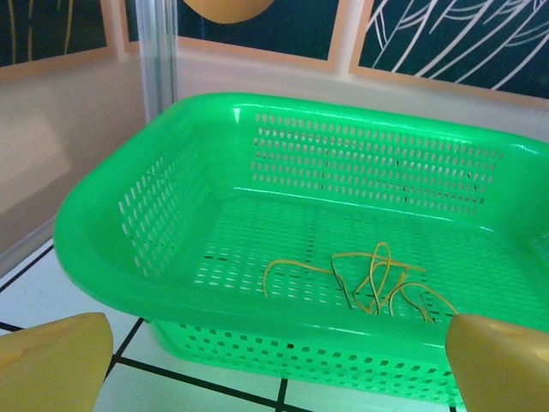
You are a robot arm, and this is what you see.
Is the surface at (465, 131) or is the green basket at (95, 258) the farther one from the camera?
the surface at (465, 131)
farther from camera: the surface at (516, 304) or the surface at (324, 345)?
the surface at (516, 304)
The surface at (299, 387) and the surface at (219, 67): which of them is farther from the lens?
the surface at (219, 67)
